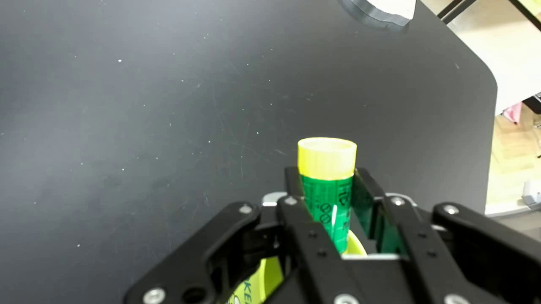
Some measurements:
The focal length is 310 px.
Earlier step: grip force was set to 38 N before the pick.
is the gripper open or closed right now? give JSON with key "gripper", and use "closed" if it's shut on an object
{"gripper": "closed"}

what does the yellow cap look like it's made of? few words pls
Plastic, by the look of it.

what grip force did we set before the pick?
The grip force was set to 38 N.

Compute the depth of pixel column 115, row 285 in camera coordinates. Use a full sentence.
The range from the camera to pixel column 115, row 285 is 0.223 m.

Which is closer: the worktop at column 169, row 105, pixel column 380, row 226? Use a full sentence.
Of the worktop at column 169, row 105 and pixel column 380, row 226, the shallower in depth is pixel column 380, row 226.

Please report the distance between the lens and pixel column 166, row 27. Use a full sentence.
Along the camera's viewing axis, pixel column 166, row 27 is 0.335 m out.

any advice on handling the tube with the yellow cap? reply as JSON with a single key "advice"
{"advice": "Hold it by the body with a gentle grip, keep it upright, and don't pull on the cap."}

